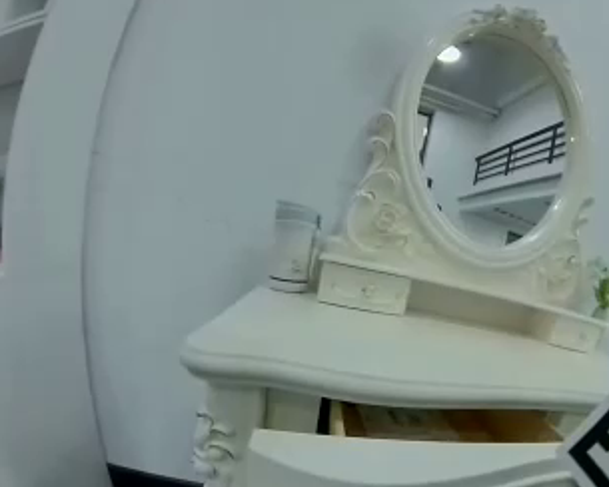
checking depth order, the point at (192, 354) or the white jar at pixel (296, 244) nearer the camera?

The point at (192, 354)

Which is nearer in depth, the point at (412, 222) or the point at (426, 402)?

The point at (426, 402)

Is the point at (482, 310) further away from the camera than the point at (180, 198)?

No

Let me check the distance from the white jar at pixel (296, 244) to the point at (116, 136).

55.2 centimeters

Which one is more in the foreground, the point at (116, 136) or the point at (308, 340)?

The point at (308, 340)

